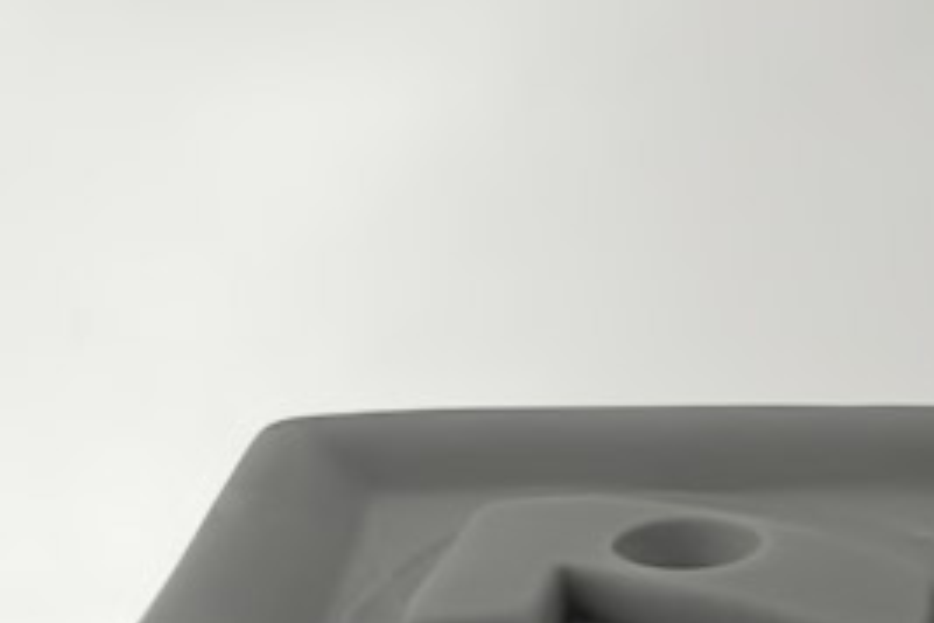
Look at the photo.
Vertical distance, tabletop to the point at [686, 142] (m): 0.000
